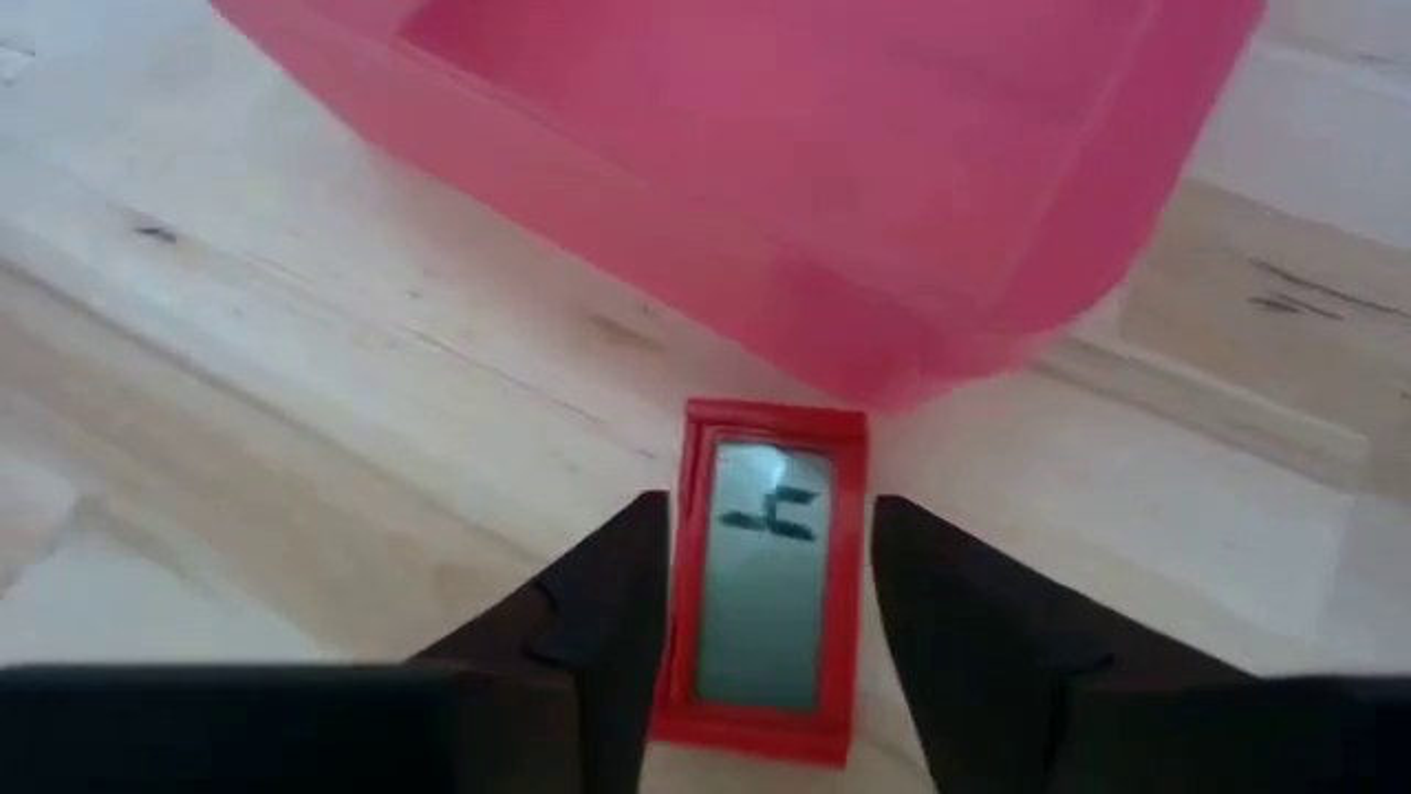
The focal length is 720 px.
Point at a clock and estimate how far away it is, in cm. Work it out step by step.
Location: (757, 684)
Edge pixels: (749, 751), (788, 407)
Apparent size = √((788 − 749)² + (751 − 407)²) = 346 px
Actual size ≈ 5.8 cm
Distance from the camera = focal length × actual size ÷ apparent size = 720 × 5.8 ÷ 346 = 12.1 cm
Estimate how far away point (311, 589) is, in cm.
14.4
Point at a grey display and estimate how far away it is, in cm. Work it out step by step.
Location: (772, 495)
Edge pixels: (755, 705), (774, 446)
Apparent size = √((774 − 755)² + (705 − 446)²) = 260 px
Actual size ≈ 4.4 cm
Distance from the camera = focal length × actual size ÷ apparent size = 720 × 4.4 ÷ 260 = 12.2 cm
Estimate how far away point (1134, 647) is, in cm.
6.1
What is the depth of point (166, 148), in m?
0.18
